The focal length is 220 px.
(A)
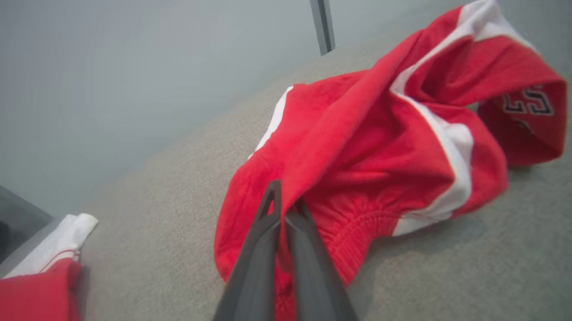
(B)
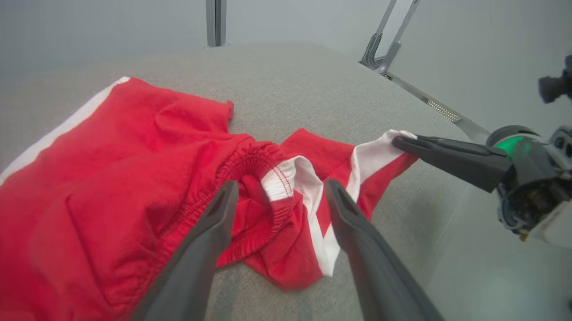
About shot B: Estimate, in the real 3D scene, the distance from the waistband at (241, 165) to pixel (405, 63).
130.0 cm.
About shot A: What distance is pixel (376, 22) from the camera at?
76.1 cm.
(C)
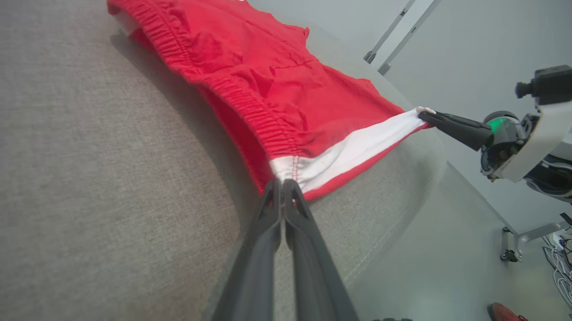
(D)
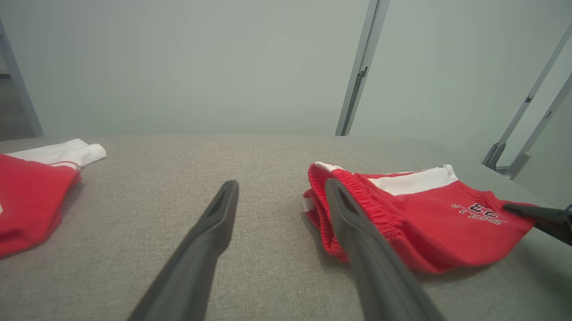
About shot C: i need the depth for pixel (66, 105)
12.4 cm.
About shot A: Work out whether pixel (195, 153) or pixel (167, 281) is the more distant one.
Pixel (195, 153).
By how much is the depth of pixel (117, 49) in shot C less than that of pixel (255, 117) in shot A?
14.1 cm.
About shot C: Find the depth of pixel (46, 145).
10.8 cm.
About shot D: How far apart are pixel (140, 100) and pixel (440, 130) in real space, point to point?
120.5 cm.
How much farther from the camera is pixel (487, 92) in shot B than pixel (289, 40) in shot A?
24.6 cm.
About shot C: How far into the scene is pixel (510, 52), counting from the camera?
87.7 cm.
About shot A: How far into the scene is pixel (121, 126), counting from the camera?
55.6 cm.
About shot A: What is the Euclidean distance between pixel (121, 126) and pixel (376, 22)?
87.7 cm.
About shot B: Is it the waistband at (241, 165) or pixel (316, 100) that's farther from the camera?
Pixel (316, 100).
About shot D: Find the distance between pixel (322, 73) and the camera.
73.1 cm.
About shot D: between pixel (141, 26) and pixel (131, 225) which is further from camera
Pixel (141, 26).
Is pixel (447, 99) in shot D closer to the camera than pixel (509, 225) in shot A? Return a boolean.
False
